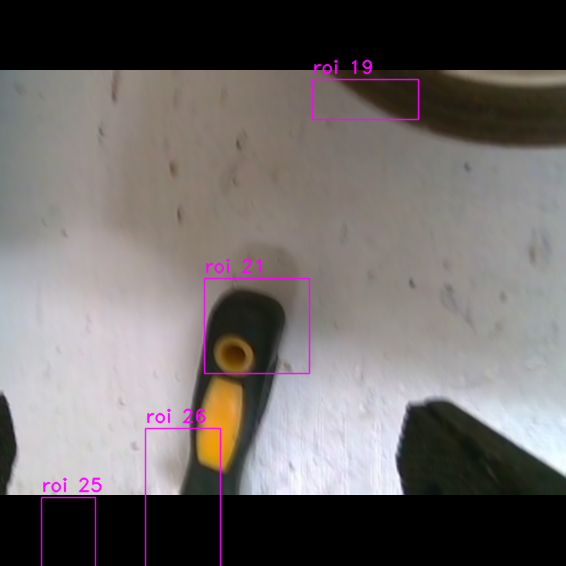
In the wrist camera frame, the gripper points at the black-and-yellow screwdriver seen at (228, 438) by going down.
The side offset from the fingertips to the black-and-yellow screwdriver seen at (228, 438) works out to 0.3 cm to the right.
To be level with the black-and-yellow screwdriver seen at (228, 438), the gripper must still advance 1.6 cm.
